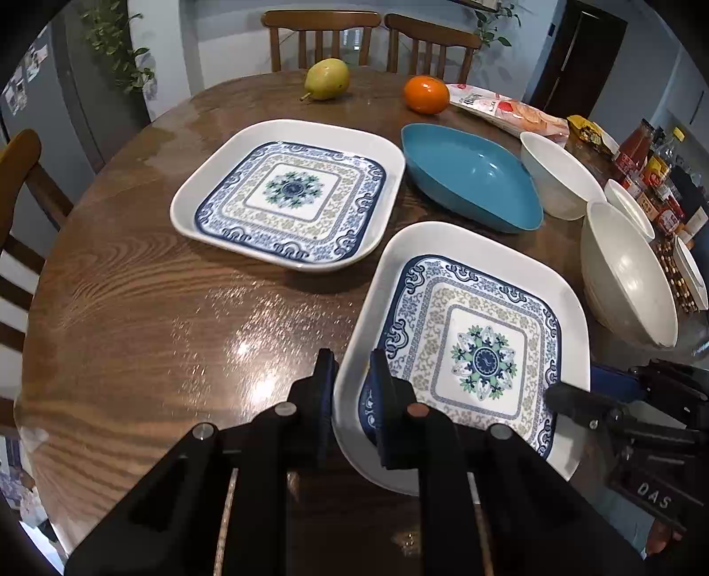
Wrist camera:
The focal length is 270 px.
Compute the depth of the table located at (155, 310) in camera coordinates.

approximately 13.1 cm

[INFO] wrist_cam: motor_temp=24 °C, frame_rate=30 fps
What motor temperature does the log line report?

The log line reports a motor temperature of 24 °C.

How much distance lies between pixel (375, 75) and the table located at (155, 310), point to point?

approximately 49.1 cm

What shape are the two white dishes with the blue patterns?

They are roughly square with rounded corners.

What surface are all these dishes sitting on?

A brown wooden table.

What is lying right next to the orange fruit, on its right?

A white and pinkish-red packet is lying next to the orange fruit.

